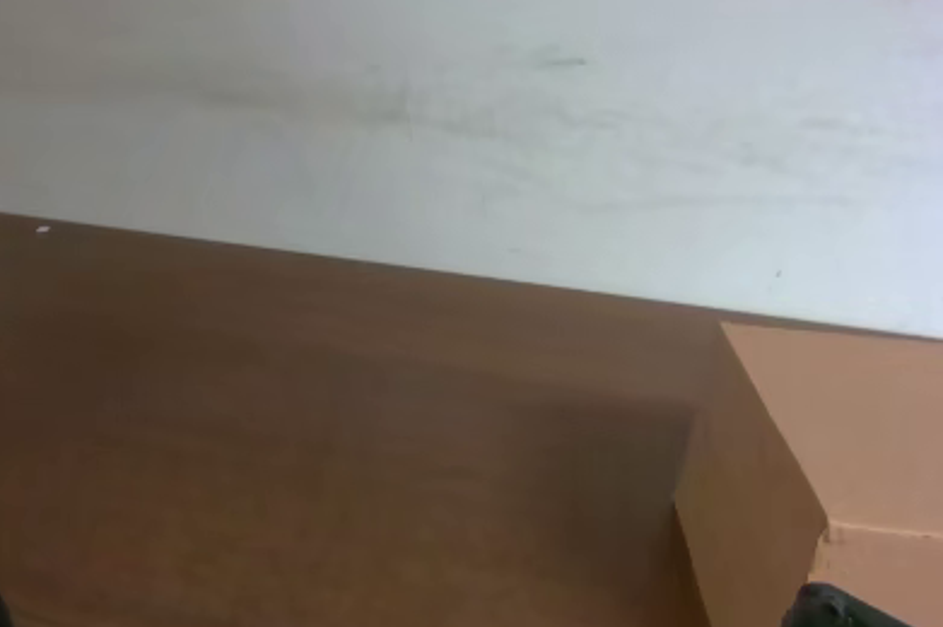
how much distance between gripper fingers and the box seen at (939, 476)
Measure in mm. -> 230
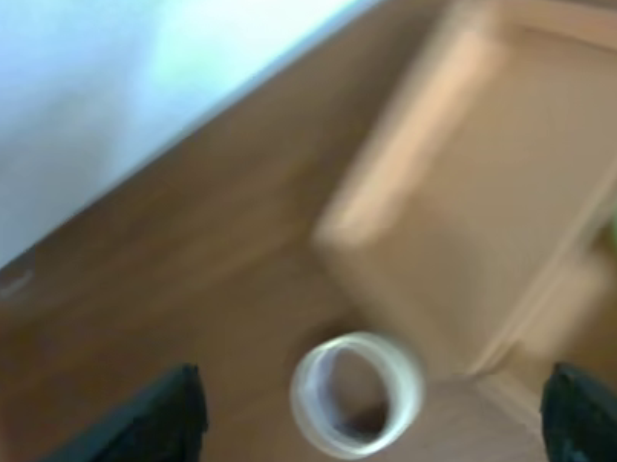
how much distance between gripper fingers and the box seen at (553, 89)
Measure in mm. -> 264
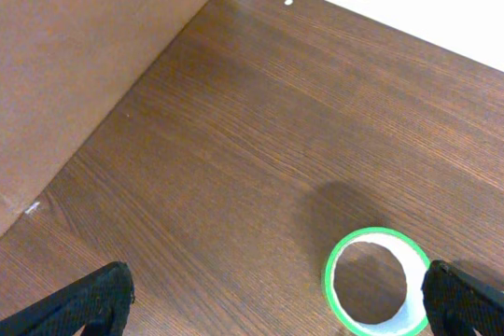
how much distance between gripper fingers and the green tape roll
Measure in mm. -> 210
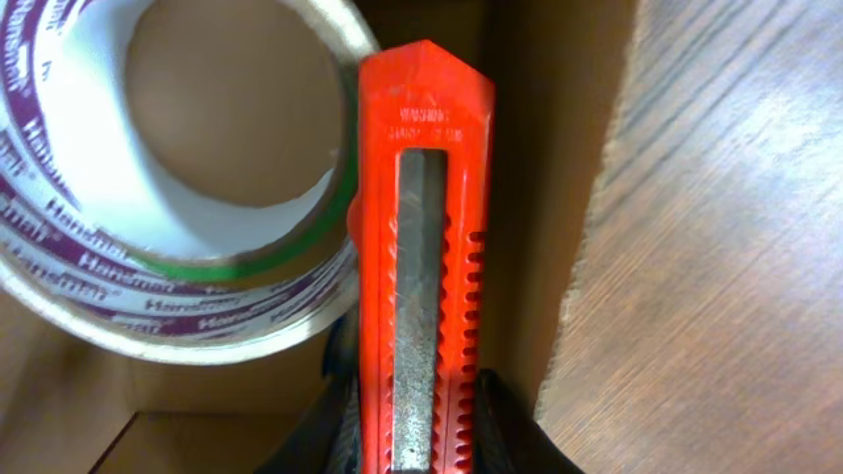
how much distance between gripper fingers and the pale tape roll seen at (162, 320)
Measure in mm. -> 66
